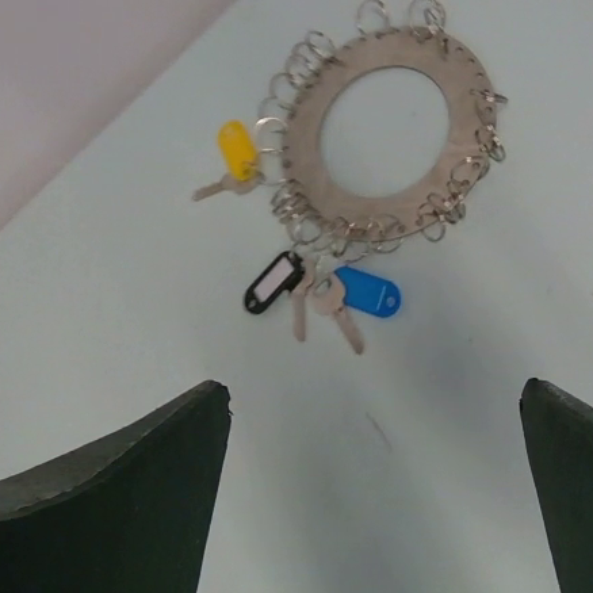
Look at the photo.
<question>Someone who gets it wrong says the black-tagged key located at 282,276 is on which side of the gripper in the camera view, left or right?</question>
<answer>right</answer>
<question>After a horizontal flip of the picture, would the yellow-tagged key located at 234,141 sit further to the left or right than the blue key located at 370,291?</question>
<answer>right</answer>
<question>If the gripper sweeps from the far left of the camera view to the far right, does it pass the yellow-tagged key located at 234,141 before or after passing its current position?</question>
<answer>before</answer>
